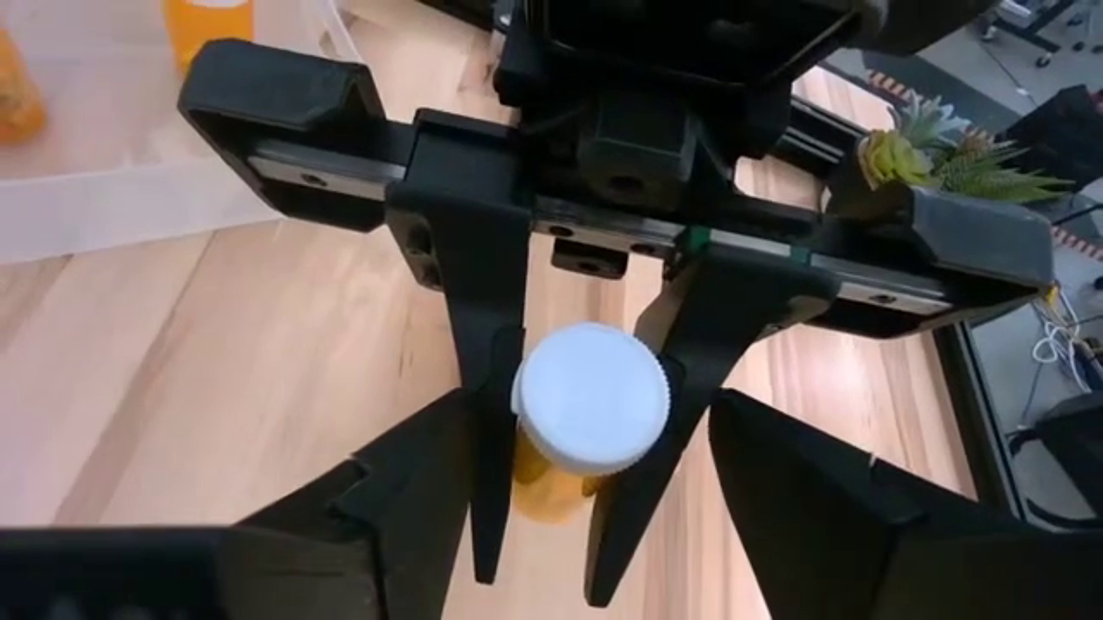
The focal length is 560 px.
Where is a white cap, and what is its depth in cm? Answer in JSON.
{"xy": [592, 390], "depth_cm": 9.0}
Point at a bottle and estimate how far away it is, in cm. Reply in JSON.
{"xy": [204, 26], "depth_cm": 26.1}
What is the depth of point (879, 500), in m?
0.062
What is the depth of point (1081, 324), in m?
2.357
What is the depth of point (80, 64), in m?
0.290
